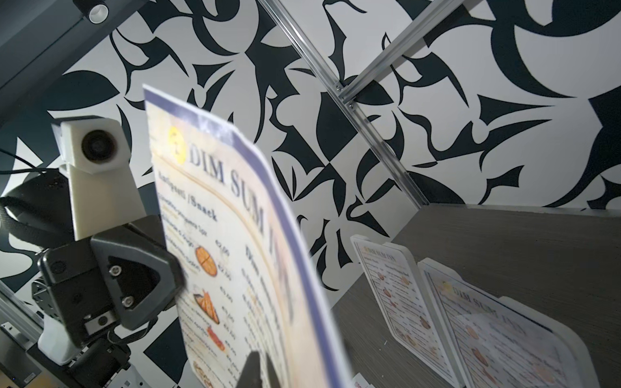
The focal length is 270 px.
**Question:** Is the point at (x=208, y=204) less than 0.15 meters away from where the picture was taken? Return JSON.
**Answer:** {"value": true}

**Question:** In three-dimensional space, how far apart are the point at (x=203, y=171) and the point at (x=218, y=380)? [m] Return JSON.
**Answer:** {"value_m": 0.120}

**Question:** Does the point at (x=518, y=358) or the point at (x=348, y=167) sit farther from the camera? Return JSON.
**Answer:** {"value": "point at (x=348, y=167)"}

